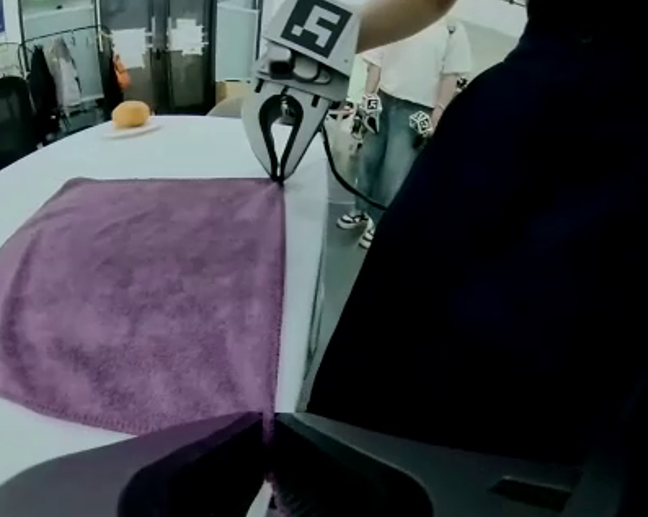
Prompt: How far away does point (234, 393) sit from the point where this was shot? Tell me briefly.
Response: The camera is separated from point (234, 393) by 11.0 cm.

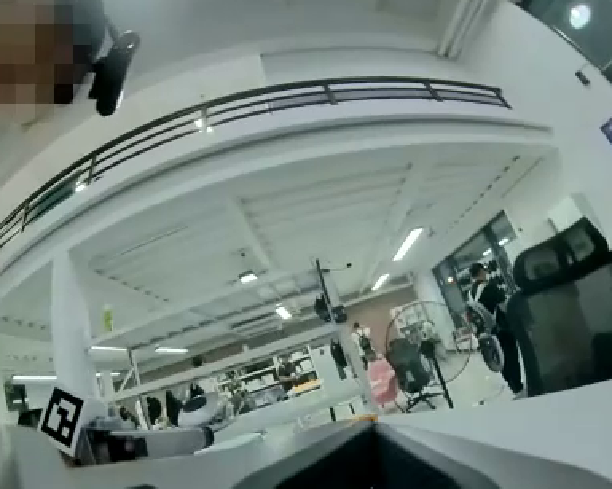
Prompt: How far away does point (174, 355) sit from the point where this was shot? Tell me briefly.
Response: The camera is separated from point (174, 355) by 439.9 cm.

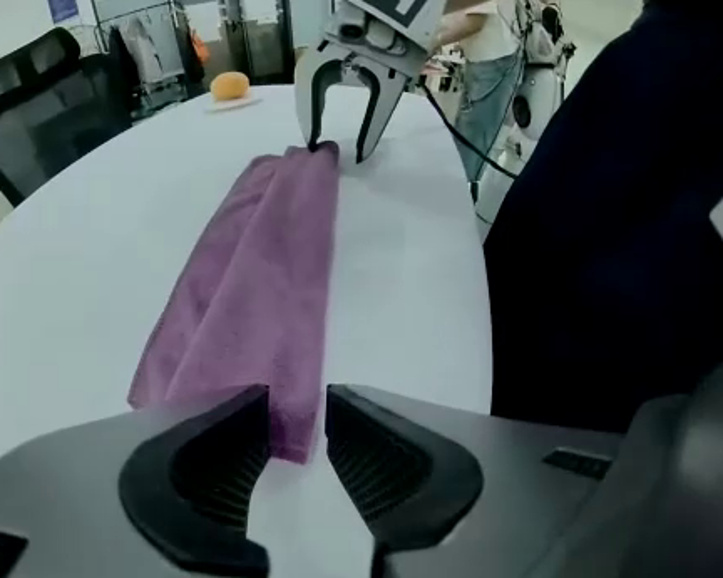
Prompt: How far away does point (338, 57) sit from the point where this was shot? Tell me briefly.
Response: The camera is separated from point (338, 57) by 17.9 cm.

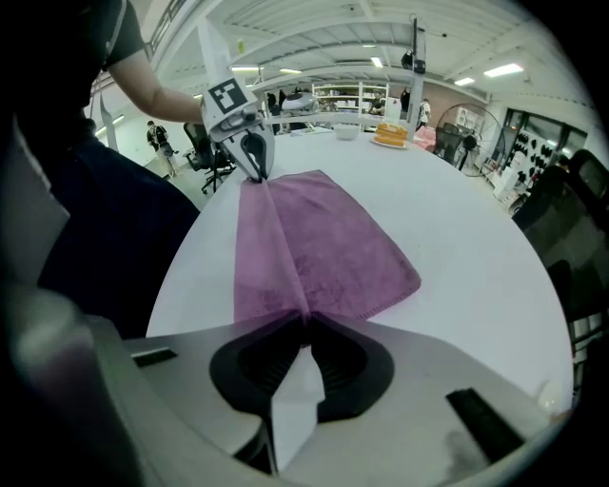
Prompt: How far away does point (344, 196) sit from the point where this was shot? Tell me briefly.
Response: The camera is separated from point (344, 196) by 21.7 cm.

